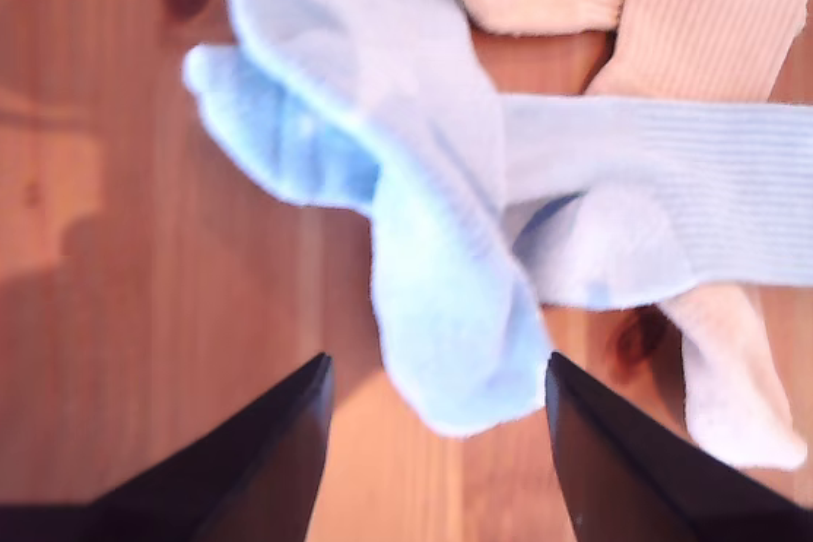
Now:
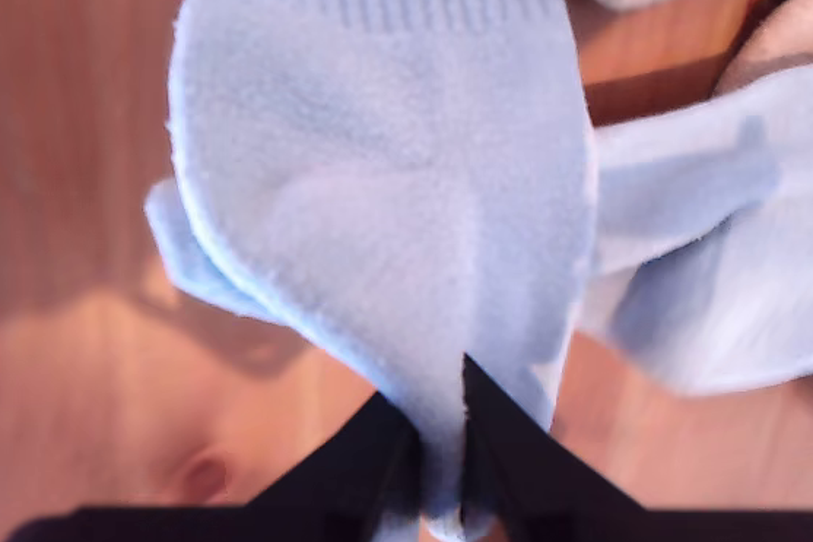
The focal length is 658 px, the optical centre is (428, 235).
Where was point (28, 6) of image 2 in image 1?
[113, 153]
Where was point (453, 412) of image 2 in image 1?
moved
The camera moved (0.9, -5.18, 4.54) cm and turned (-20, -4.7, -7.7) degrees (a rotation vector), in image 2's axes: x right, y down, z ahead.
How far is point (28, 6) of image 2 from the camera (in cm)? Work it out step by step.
In image 1: (113, 153)
Lens distortion: small
Without the rotation = (113, 153) rotated by (20, 4.7, 7.7) degrees = (174, -137)
Disparity in x = 174 − 28 = 146 px
Pixels from centre = 174 − 428 = -254 px
Depth = (focal length × move right − pixels from centre × move ahead) / disparity = (658 × 0.9 − (-254) × 4.54) / 146 = (592.2 − (-1153.16)) / 146 = 1745.36 / 146 = 12.0 cm
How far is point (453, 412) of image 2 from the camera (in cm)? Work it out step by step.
In image 1: it moved, so can't triangulate
Depth ≈ 10.1 cm
